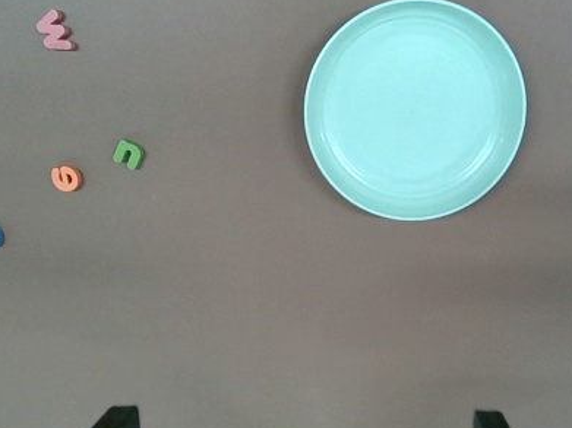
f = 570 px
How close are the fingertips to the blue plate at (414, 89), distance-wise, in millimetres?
405 mm.

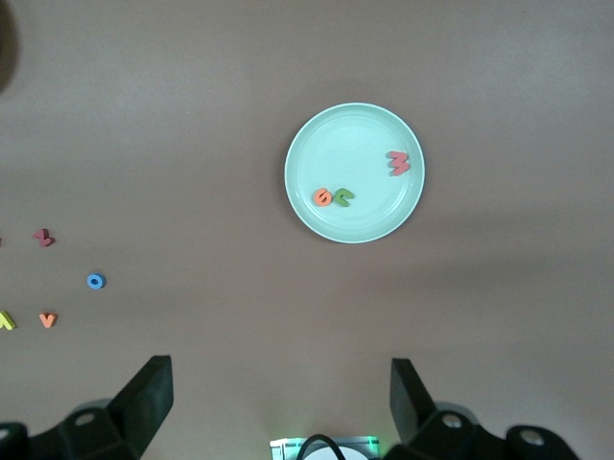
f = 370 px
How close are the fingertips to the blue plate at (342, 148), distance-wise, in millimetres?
421 mm.

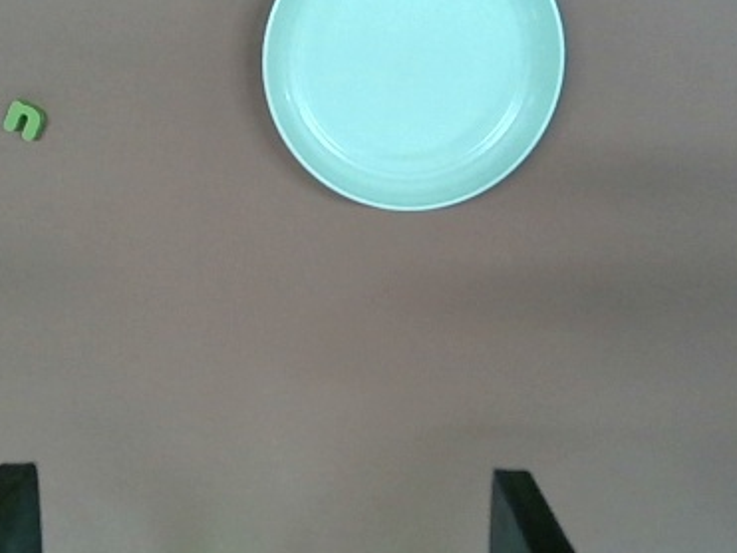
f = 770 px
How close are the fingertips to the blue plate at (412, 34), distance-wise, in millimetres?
405 mm.

